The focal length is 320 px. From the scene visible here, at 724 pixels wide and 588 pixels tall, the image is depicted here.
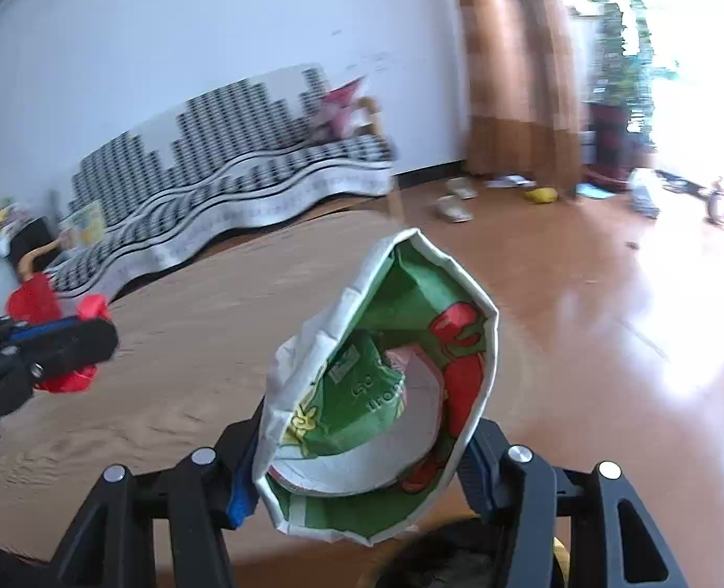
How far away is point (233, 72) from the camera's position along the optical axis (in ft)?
4.305

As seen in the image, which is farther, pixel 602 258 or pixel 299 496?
pixel 602 258

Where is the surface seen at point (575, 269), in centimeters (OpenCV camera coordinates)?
(81.4, -10.7, 103.5)

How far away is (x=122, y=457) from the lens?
8.60 inches

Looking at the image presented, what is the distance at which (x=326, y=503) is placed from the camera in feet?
0.285

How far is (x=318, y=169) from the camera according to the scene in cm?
104.6

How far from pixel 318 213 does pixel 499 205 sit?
3.381 ft

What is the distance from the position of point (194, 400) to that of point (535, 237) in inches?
55.49

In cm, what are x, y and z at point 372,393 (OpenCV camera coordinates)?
(0.3, 2.8, 8.7)

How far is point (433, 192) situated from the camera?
1.890m

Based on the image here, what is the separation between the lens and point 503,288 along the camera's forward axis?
102.3 centimetres

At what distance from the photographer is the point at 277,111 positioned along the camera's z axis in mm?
1364

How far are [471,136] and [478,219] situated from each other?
0.784 m

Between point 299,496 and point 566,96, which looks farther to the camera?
point 566,96

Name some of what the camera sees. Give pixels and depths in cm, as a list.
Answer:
- crushed paper cup (381, 406): 8.6 cm

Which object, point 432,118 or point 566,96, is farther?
point 432,118

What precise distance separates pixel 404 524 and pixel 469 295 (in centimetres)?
7.5

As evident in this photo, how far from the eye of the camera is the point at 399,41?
1.520 metres
